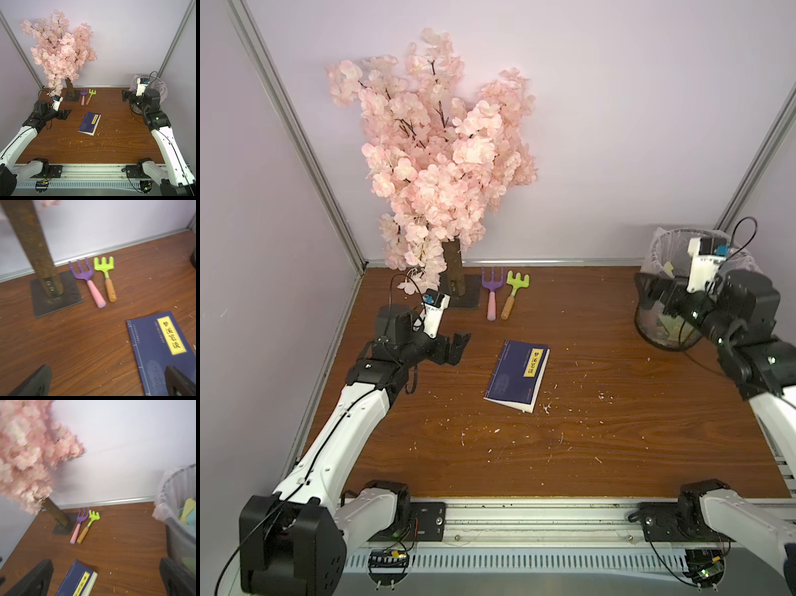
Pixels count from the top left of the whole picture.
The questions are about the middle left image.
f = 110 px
(1) How much do the fingers need to go left or right to get in line with the book at pixel (157, 347)?
[1] left by 126 mm [2] right by 126 mm
Solution: 2
(2) How deep is the book at pixel (157, 347) relative to the fingertips, in the gripper's pointing direction?
[1] 152 mm [2] 234 mm [3] 99 mm
Solution: 1
